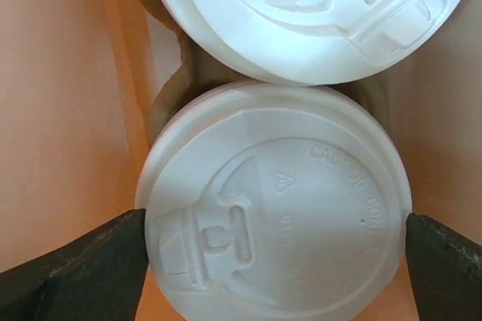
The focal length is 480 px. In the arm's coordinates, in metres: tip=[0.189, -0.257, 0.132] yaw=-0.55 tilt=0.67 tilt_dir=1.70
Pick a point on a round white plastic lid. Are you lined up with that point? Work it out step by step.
Round white plastic lid: at (276, 198)
Going straight down, the gripper lands at: (276, 220)
Offset right in the image: about 0.000 m
Offset up in the image: about 0.007 m
Image right, in the arm's axes = (cos(yaw), sin(yaw)) = (cos(-0.55), sin(-0.55)) = (0.853, -0.523)
Image up, in the arm's axes = (-sin(yaw), cos(yaw)) = (0.523, 0.853)
Move = offset right * image right + offset up * image up = 0.000 * (0.853, -0.523) + 0.007 * (0.523, 0.853) = (0.004, 0.006) m
Goal = tip + move = (0.189, -0.257) + (0.004, 0.006) = (0.193, -0.251) m
Distance to move = sqrt(0.004^2 + 0.006^2) = 0.007 m
Lined up (within 0.02 m)? 0.007 < 0.02, so yes
